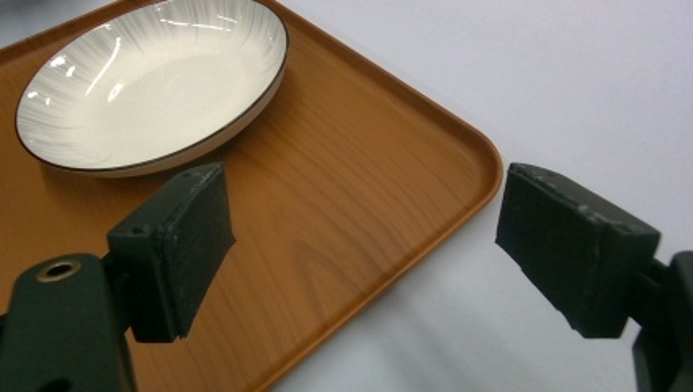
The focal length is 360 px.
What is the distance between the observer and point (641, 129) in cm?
20.8

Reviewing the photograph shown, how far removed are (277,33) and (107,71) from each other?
0.14 m

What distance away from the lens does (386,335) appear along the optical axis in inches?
6.30

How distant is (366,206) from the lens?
196 mm

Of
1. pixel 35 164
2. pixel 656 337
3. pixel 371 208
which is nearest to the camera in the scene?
pixel 656 337

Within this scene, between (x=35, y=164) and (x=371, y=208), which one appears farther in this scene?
(x=35, y=164)

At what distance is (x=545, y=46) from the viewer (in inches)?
10.26

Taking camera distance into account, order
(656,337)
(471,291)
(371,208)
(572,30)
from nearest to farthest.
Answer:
1. (656,337)
2. (471,291)
3. (371,208)
4. (572,30)

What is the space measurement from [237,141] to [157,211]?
0.556ft

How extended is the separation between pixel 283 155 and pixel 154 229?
0.521ft

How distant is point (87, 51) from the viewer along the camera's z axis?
272 mm

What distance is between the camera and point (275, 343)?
0.529 ft

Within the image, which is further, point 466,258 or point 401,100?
point 401,100

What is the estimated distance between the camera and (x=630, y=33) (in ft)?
0.85

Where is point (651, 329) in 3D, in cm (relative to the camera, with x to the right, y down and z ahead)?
(5.9, 2.6, 6.8)

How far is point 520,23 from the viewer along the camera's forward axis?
280mm

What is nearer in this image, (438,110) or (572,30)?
(438,110)

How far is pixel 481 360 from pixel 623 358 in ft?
0.18

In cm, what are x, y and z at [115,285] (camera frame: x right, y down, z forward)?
(-4.4, 1.7, 6.8)

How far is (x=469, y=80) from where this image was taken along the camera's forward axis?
249 mm

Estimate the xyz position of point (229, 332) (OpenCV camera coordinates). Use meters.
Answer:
(-0.055, 0.064, 0.167)

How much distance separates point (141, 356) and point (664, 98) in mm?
328

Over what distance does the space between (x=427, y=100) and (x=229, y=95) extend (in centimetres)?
13.6
